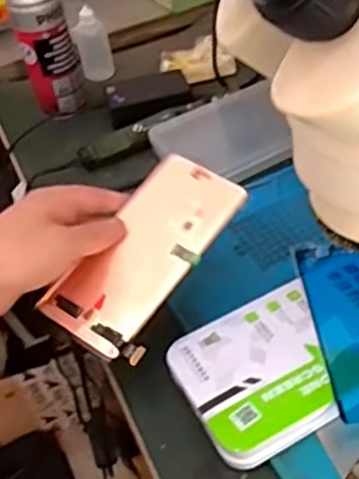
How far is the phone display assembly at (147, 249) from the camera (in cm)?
47.3
